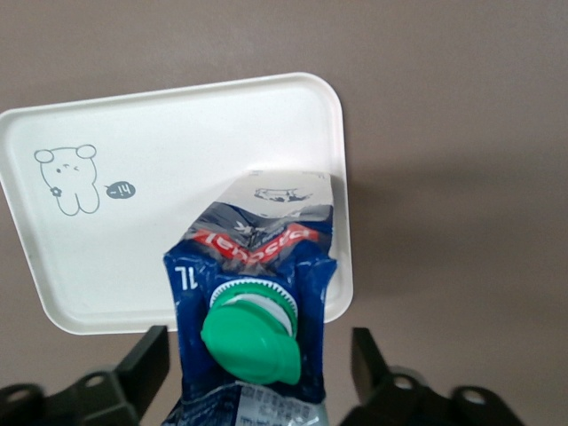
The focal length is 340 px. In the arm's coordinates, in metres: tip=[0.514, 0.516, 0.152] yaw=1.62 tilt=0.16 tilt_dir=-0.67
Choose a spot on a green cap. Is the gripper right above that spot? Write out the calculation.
Green cap: pixel (250, 341)
Going straight down, the gripper lands at: (263, 339)
Gap right in the image ≈ 0.002 m
Gap up in the image ≈ 0.025 m
Image right, in the arm's axes = (cos(yaw), sin(yaw)) = (cos(1.62), sin(1.62)) = (-0.049, 0.999)
Image up, in the arm's axes = (-sin(yaw), cos(yaw)) = (-0.999, -0.049)
Move = gap right · image right + gap up · image up = 0.002 · (-0.049, 0.999) + 0.025 · (-0.999, -0.049) = (-0.025, 0.001) m
Target = tip + move = (0.514, 0.516) + (-0.025, 0.001) = (0.489, 0.517) m
Length of the move = √((-0.025)² + 0.001²) = 0.025 m
Lined up (within 0.02 m)? 0.025 ≥ 0.02, so no
